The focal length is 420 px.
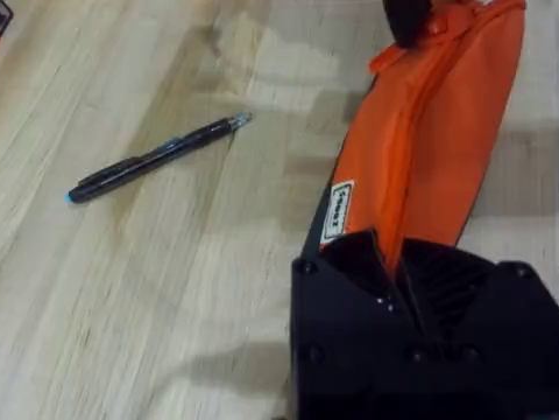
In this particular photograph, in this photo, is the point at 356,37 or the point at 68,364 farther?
the point at 356,37

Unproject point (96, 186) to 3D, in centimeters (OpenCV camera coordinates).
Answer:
(-13.3, -1.7, 31.0)

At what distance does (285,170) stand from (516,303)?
19.5cm

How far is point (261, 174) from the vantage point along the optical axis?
12.13 inches

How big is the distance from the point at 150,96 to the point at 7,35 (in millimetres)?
167

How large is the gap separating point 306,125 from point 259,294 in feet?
0.436

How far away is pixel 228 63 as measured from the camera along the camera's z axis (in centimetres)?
35.5

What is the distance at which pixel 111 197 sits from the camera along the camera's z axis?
12.31 inches

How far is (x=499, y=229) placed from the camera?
0.898ft

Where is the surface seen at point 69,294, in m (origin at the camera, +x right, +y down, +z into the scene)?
(-0.141, 0.057, 0.285)

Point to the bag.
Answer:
[445, 140]

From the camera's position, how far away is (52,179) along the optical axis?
32.5 centimetres

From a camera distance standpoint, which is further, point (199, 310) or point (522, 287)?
point (199, 310)

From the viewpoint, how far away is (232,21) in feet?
1.229

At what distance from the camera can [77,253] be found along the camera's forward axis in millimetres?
297

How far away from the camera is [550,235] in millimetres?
269

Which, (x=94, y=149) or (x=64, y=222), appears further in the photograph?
(x=94, y=149)

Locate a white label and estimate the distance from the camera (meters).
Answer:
(337, 212), 0.222 meters

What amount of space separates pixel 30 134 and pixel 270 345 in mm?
257
